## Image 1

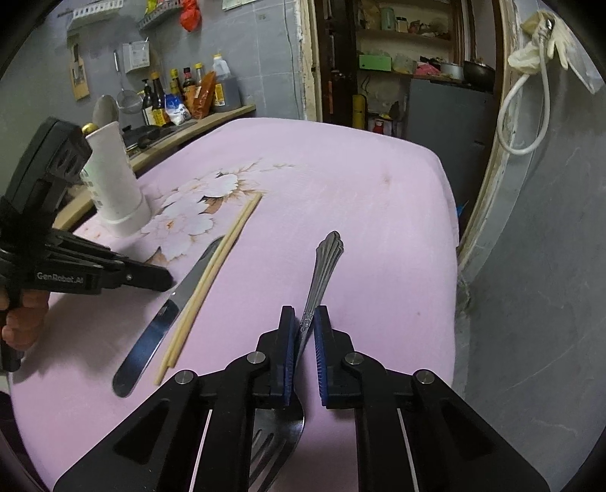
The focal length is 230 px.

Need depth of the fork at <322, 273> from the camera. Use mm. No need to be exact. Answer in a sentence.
Along the camera's viewing axis, the fork at <322, 273> is 158 mm out.

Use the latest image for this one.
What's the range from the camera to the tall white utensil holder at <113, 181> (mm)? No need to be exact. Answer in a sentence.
The camera sees the tall white utensil holder at <113, 181> at a depth of 185 mm.

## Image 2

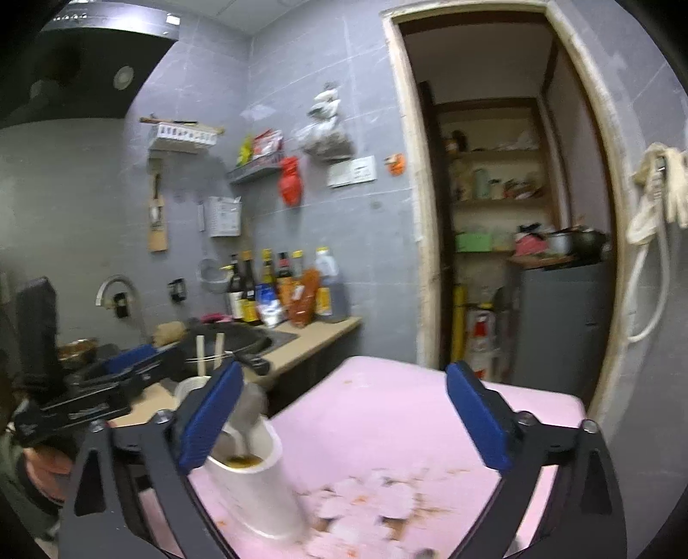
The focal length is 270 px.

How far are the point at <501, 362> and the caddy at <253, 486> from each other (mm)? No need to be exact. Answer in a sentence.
As the crow flies, the point at <501, 362> to the caddy at <253, 486> is 1726 mm.

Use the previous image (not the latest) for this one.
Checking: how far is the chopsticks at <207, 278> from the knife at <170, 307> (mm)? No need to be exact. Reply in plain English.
Straight-line distance, the chopsticks at <207, 278> to the knife at <170, 307>: 36 mm.

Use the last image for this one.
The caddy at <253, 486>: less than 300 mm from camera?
Yep

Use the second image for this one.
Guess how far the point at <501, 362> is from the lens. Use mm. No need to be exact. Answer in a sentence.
The estimated depth of the point at <501, 362> from the camera is 1431 mm.

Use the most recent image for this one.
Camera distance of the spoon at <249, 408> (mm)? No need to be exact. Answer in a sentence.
From where the picture was taken, the spoon at <249, 408> is about 201 mm away.

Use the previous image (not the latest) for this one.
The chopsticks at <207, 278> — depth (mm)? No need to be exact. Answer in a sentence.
The photo places the chopsticks at <207, 278> at a depth of 165 mm.

